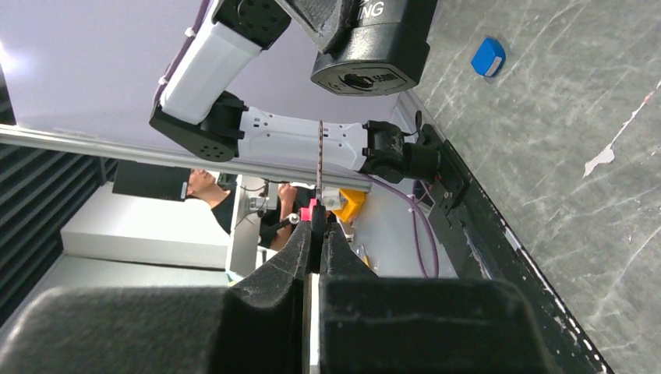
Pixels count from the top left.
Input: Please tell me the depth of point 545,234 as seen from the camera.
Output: 0.361 m.
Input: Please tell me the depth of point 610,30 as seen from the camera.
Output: 0.321 m.
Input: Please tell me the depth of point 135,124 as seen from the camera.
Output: 0.802 m.
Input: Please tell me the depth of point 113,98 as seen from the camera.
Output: 0.760 m.
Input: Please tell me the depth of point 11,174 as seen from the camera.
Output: 2.505 m.
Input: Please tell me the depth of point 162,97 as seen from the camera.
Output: 0.423 m.
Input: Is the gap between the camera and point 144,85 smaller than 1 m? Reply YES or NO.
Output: YES.
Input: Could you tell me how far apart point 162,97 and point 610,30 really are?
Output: 0.494 m.
